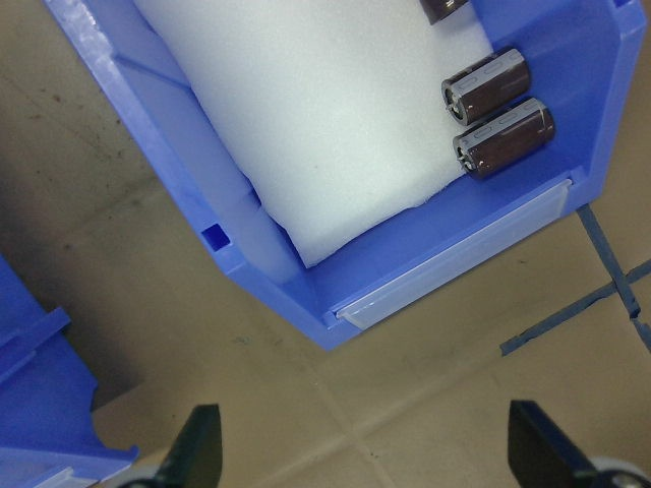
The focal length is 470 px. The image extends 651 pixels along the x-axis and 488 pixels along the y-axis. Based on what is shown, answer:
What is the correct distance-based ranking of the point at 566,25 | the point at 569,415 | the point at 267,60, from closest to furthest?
the point at 566,25 < the point at 267,60 < the point at 569,415

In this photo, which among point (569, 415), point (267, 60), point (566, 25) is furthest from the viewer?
point (569, 415)

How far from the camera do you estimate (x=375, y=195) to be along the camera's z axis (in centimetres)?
31.6

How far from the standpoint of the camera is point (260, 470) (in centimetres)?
37.6

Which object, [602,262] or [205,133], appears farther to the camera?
[602,262]

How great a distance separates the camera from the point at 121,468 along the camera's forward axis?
0.33 meters

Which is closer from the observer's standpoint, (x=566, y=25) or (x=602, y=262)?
(x=566, y=25)

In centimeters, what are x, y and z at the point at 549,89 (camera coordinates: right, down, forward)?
(12.3, -8.6, 26.3)

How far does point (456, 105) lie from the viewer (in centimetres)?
28.5

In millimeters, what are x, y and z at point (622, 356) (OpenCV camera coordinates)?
(228, 88, 366)

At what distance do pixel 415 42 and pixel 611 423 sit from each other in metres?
0.33

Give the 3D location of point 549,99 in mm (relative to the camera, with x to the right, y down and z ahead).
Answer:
(125, -82, 267)

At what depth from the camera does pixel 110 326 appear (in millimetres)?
344

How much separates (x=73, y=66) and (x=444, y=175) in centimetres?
25.2

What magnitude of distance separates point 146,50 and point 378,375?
269 millimetres

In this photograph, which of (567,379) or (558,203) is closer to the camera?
(558,203)

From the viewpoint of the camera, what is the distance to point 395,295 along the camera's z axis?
283 millimetres

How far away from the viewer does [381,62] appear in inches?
11.76

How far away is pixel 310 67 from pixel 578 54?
0.496 ft

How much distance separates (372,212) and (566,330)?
180mm

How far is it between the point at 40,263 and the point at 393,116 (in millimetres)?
265

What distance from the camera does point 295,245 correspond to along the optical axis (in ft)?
1.04

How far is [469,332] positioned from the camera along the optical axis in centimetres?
35.7
